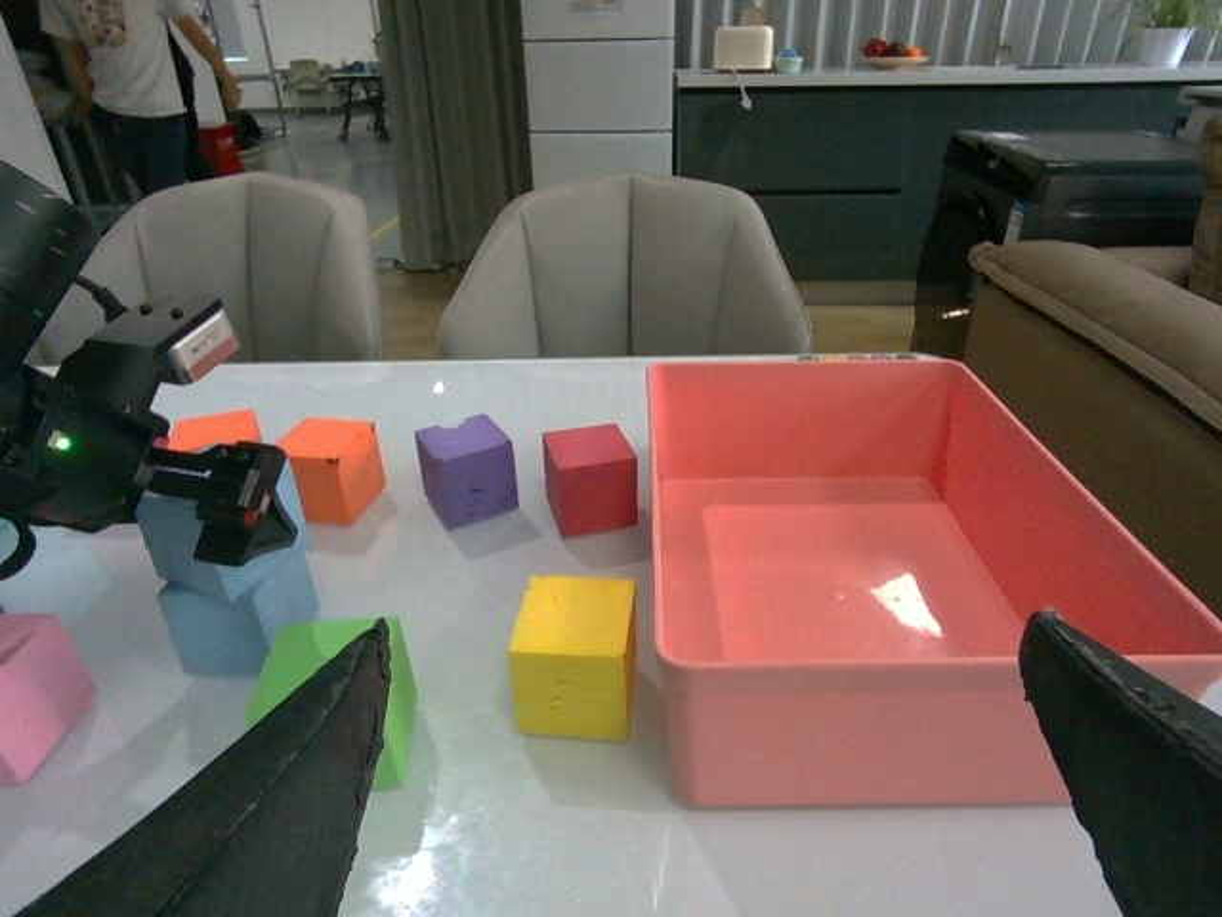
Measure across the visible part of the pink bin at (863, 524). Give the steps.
Physical size ≈ 29.0 cm
Opposite edges: (655, 586), (1172, 578)
Size in pixels = sqrt((1172 - 655)^2 + (586 - 578)^2) = 517 px
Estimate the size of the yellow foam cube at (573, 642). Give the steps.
Physical size ≈ 8.4 cm
Opposite edges: (569, 735), (576, 577)
Size in pixels = sqrt((576 - 569)^2 + (735 - 577)^2) = 158 px
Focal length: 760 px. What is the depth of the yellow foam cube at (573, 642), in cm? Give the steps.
Distance = focal length * physical size / size in pixels = 760 * 8.4 / 158 = 40.4 cm
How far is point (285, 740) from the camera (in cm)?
7.7
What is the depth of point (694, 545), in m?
0.561
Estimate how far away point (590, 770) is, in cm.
39.5
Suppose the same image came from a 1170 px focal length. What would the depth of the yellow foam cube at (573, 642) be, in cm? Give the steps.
Distance = focal length * physical size / size in pixels = 1170 * 8.4 / 158 = 62.2 cm
